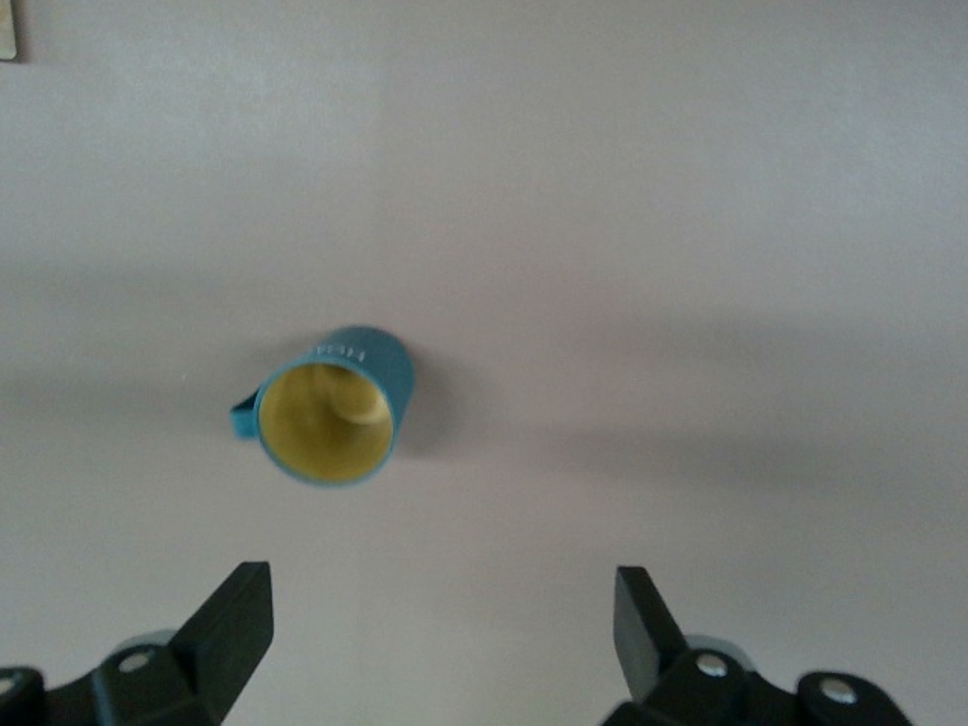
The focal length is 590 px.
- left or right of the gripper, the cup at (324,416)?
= left
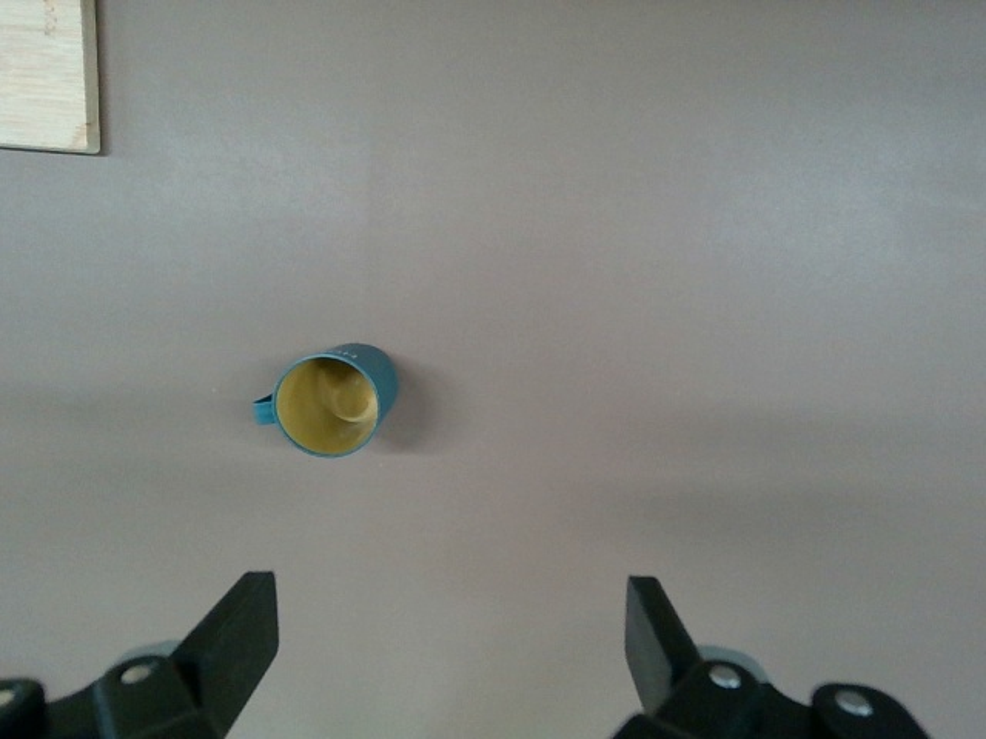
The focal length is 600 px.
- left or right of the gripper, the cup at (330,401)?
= left
